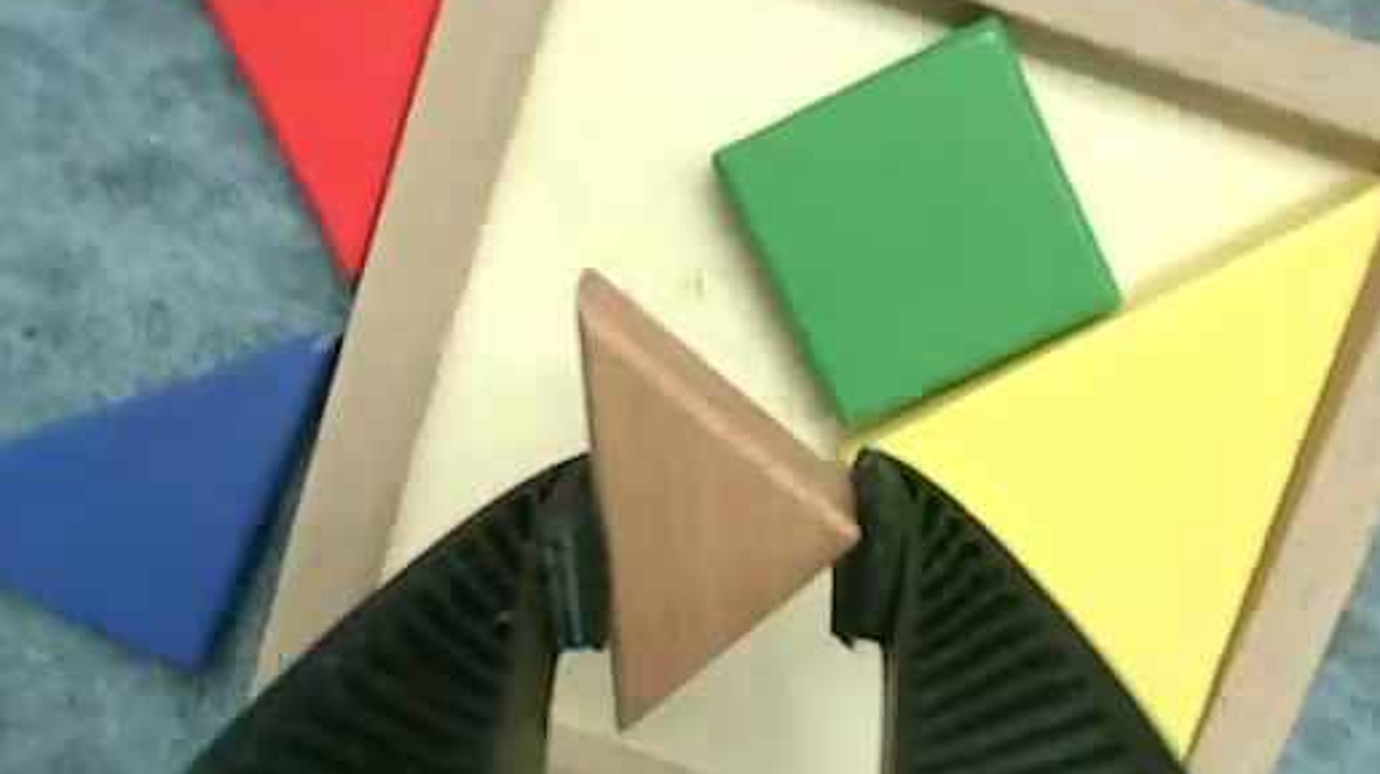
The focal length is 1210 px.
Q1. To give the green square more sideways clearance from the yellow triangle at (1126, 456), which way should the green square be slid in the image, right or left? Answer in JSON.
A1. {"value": "left"}

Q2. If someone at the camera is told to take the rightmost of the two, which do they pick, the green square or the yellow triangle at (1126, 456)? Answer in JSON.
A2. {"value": "the yellow triangle"}

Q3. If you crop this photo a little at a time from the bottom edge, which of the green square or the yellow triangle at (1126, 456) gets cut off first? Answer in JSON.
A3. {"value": "the yellow triangle"}

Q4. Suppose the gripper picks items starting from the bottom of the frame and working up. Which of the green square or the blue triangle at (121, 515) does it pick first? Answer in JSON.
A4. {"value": "the blue triangle"}

